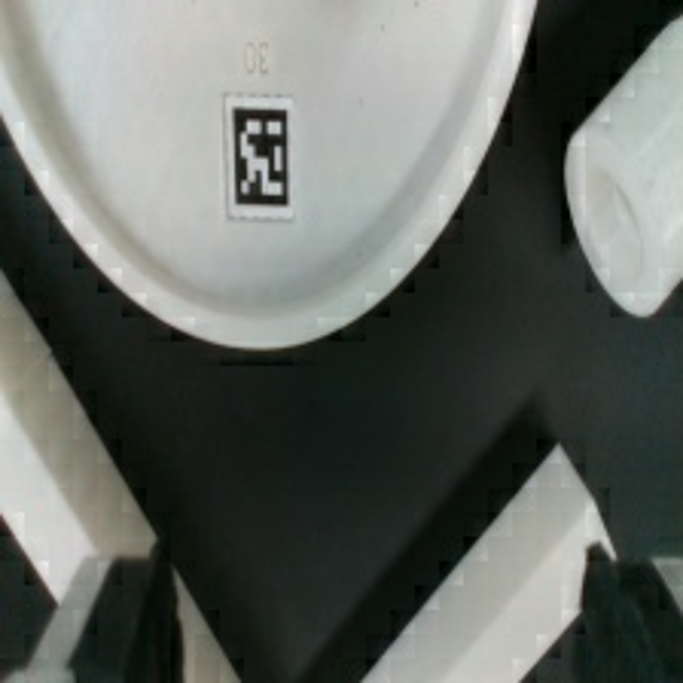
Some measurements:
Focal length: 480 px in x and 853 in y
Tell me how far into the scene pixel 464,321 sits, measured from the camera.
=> around 19.7 cm
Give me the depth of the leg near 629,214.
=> around 17.1 cm
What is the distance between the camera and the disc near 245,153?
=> around 17.8 cm
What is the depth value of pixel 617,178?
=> around 16.4 cm
